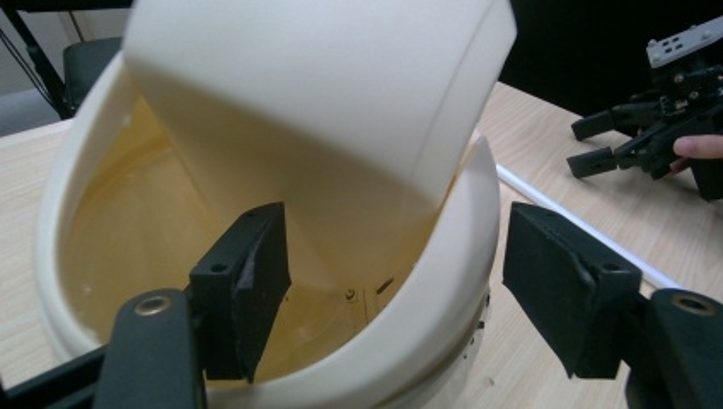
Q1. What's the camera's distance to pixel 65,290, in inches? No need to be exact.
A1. 3

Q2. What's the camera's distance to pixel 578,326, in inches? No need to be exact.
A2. 3

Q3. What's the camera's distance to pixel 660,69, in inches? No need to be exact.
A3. 12

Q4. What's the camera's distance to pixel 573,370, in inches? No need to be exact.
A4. 3

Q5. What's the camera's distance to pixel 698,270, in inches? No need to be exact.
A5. 12

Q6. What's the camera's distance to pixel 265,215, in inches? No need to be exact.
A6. 4

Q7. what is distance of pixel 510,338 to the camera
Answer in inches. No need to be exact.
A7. 10

